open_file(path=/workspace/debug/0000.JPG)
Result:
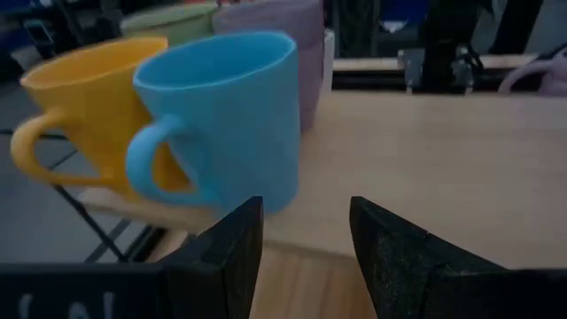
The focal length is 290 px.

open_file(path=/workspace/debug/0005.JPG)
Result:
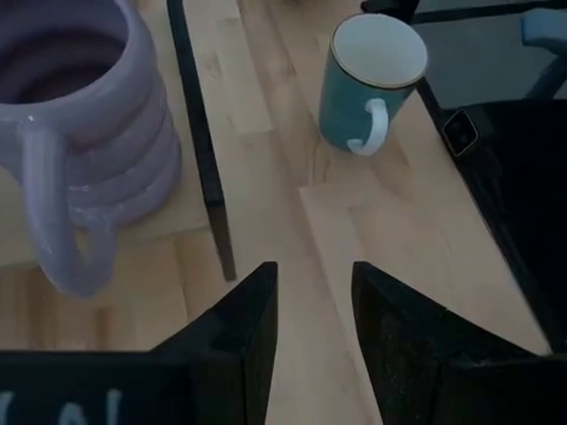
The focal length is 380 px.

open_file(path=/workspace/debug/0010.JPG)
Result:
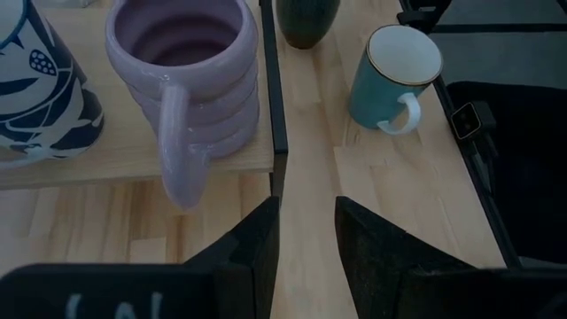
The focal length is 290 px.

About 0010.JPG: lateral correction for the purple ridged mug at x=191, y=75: Left
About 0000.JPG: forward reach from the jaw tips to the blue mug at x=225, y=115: 3.3 cm
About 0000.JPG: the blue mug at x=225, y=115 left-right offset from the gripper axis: 3.7 cm to the left
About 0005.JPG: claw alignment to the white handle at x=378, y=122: 7.3 cm to the right / 1.7 cm up
